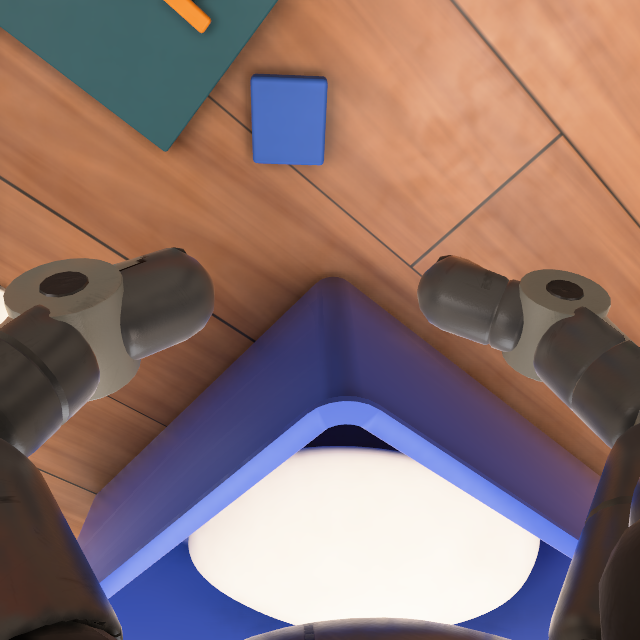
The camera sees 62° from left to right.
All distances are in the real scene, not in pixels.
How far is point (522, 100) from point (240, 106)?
18.5 cm

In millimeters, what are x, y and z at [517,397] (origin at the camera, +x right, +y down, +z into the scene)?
(189, 74, 512)

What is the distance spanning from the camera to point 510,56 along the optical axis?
0.334 meters

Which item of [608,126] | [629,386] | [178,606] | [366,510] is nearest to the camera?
[629,386]

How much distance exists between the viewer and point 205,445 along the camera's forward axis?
408 mm

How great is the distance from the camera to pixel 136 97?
0.332 metres

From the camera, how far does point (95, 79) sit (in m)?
0.325

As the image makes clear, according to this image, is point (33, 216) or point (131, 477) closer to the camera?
point (33, 216)

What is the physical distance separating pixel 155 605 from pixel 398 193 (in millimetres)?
480

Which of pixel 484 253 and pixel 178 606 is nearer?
pixel 484 253

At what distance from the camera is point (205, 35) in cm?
31.2

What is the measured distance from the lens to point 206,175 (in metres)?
0.374

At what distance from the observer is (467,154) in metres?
0.371

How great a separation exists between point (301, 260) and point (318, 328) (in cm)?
7.2

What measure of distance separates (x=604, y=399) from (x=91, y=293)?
0.372 feet

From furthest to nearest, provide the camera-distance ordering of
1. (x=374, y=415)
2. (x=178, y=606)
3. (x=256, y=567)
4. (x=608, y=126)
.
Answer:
(x=178, y=606)
(x=256, y=567)
(x=608, y=126)
(x=374, y=415)

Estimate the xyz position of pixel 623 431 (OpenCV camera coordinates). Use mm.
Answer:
(61, 23, 108)

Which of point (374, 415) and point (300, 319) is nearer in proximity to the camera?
point (374, 415)

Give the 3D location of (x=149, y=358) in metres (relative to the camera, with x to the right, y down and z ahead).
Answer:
(-0.151, 0.034, 0.471)

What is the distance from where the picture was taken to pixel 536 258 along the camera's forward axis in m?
0.421

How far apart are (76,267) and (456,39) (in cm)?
29.2

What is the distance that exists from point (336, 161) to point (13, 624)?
1.131 feet

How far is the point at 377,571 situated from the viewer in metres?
0.504
